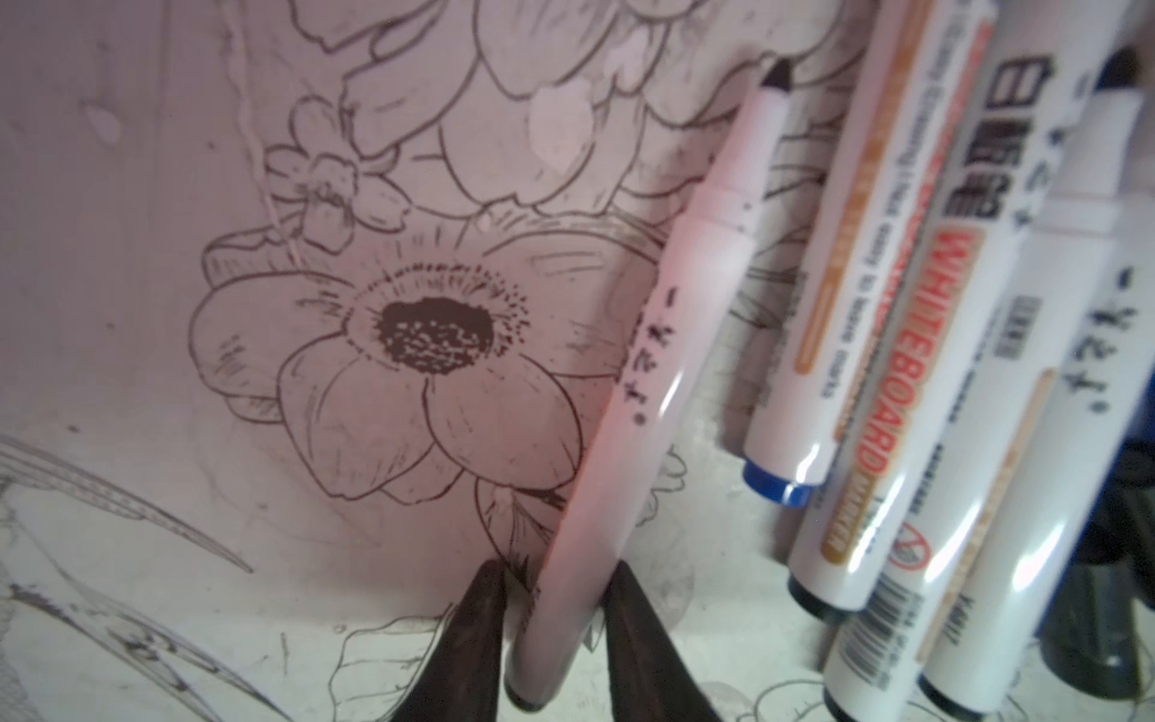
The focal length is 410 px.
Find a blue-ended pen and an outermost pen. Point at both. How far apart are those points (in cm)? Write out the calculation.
Blue-ended pen: pixel (838, 313), depth: about 6.6 cm
Outermost pen: pixel (656, 349), depth: about 7.0 cm
Offset across the image: about 2.9 cm
Depth offset = 7.0 - 6.6 = 0.4 cm
Total distance = sqrt(offset across the image^2 + depth offset^2) = sqrt(2.9^2 + 0.4^2) = 2.9 cm
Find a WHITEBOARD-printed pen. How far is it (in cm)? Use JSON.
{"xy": [906, 387], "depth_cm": 7.1}
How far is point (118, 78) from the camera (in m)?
0.07
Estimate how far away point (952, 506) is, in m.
0.08
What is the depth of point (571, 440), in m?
0.09
